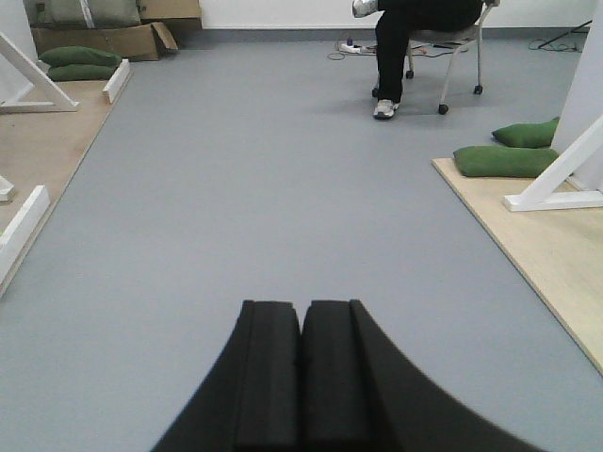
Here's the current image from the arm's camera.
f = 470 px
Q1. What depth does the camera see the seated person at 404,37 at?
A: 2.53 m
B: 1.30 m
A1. A

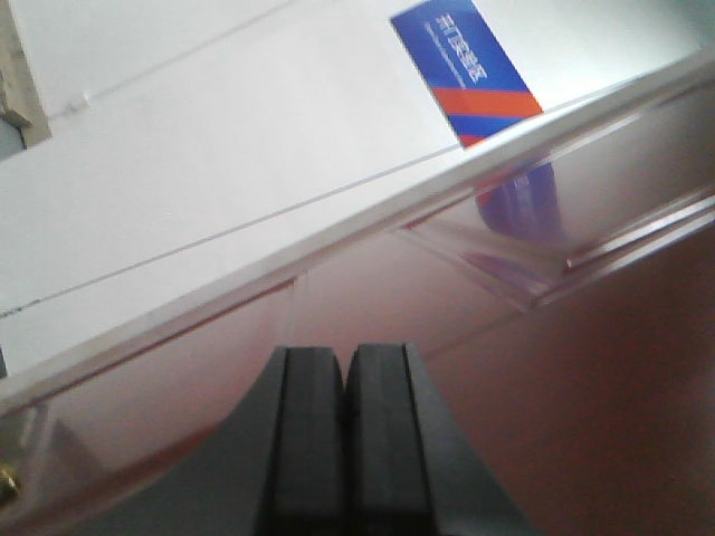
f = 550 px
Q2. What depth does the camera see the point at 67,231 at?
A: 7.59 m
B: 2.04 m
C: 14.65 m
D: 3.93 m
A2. B

